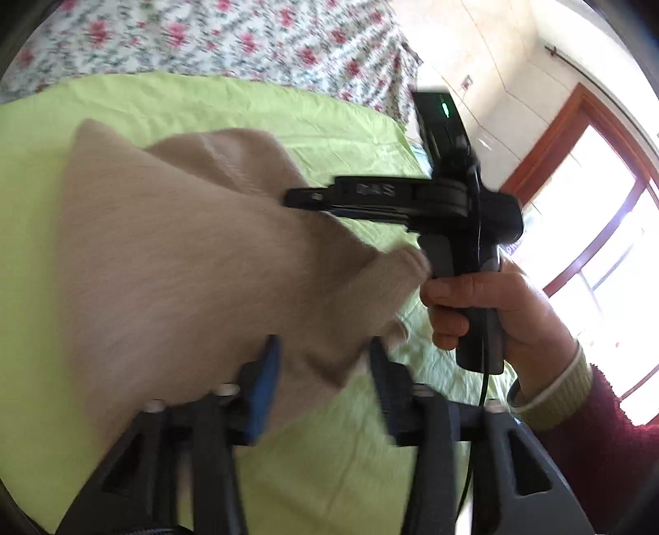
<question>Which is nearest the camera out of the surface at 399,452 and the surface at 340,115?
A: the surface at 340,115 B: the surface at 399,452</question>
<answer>B: the surface at 399,452</answer>
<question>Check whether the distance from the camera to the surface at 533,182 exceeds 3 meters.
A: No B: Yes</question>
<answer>A: No</answer>
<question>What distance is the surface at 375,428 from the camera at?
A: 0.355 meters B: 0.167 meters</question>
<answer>B: 0.167 meters</answer>
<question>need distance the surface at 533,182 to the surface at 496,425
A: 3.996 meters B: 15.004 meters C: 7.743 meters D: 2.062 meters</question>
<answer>D: 2.062 meters</answer>
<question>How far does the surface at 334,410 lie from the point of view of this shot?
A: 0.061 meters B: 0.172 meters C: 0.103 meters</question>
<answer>B: 0.172 meters</answer>
